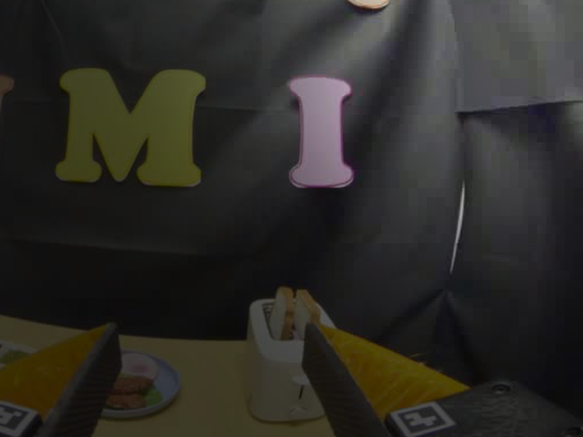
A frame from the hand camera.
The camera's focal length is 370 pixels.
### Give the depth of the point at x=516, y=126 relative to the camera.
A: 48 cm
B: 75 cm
B

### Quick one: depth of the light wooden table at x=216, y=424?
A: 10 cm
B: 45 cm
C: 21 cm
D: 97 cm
B

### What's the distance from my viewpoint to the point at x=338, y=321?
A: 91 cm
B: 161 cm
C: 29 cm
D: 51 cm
A

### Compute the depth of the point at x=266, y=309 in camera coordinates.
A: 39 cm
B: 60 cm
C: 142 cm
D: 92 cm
B

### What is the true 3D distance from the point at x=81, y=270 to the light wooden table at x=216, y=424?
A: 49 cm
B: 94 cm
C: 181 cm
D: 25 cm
A

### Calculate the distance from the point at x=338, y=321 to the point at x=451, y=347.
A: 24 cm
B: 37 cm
B

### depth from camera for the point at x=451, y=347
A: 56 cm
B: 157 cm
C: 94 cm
C

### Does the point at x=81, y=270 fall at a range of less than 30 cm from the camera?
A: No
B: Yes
A

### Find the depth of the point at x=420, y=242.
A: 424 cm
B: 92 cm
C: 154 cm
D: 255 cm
B

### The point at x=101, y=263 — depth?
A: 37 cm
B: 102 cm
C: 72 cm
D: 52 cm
C

